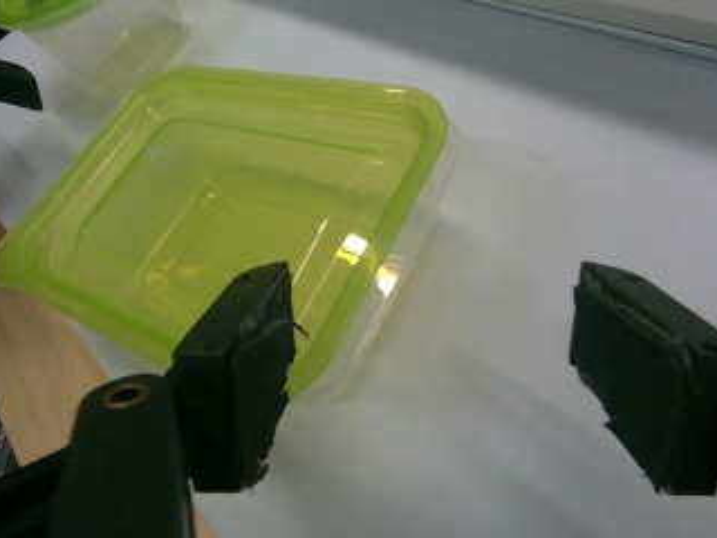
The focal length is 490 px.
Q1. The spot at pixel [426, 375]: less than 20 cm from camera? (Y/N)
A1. Y

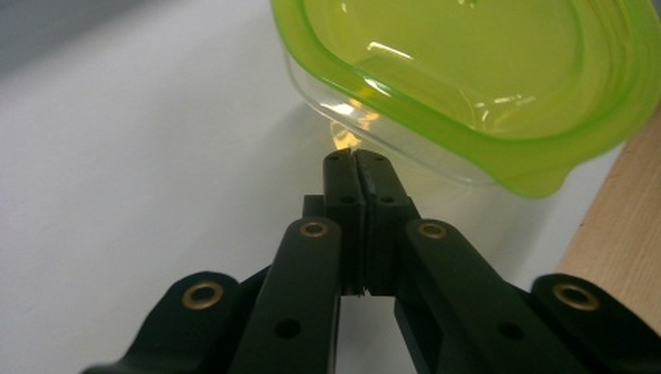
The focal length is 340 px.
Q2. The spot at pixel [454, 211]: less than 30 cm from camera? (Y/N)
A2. Y

